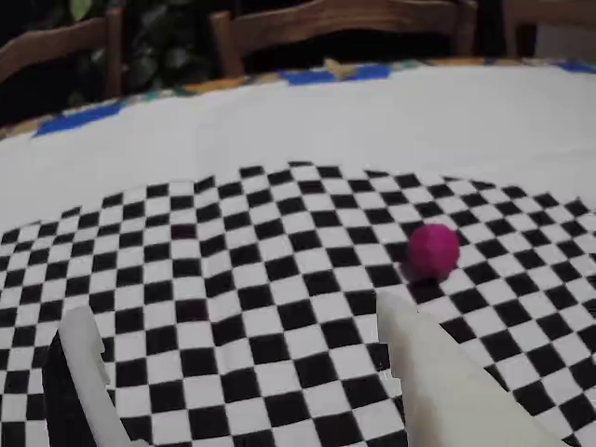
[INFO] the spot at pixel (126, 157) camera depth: 44.4 centimetres
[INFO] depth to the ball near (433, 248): 29.7 centimetres
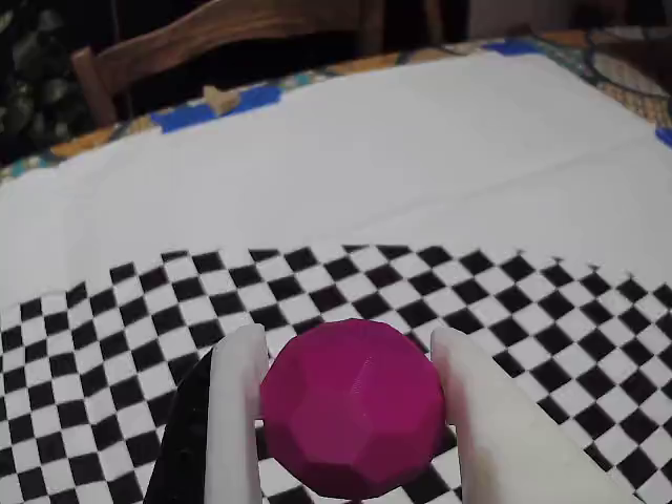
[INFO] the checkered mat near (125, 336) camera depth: 32.2 centimetres
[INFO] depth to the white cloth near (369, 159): 48.0 centimetres
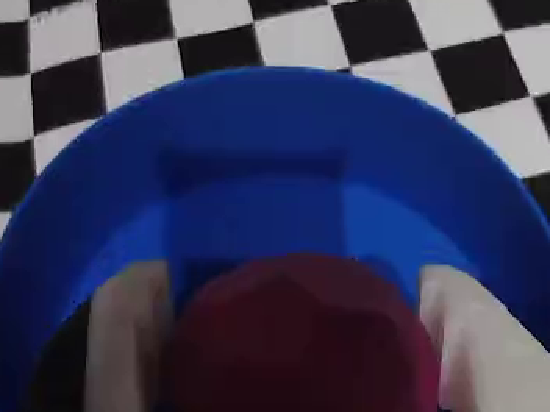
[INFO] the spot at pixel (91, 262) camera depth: 18.7 centimetres
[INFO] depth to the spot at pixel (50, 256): 17.0 centimetres
